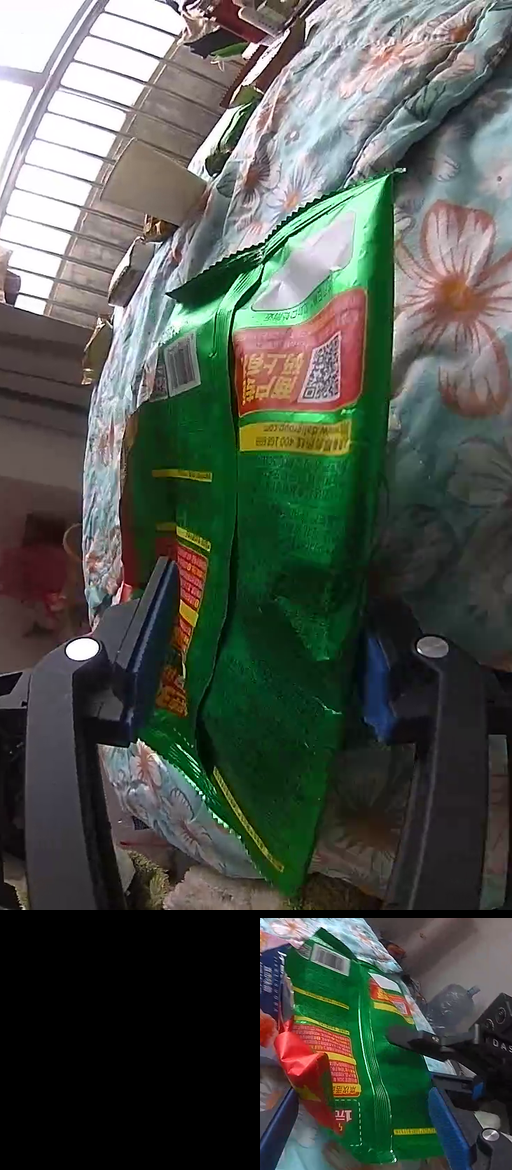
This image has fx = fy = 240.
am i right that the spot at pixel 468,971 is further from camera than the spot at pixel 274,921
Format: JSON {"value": true}
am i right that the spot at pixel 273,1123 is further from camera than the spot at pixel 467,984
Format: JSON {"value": false}
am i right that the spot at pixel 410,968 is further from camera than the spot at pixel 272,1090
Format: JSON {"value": true}
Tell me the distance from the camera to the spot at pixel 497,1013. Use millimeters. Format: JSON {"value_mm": 248}
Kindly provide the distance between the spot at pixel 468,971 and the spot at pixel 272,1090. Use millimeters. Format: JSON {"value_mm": 1761}
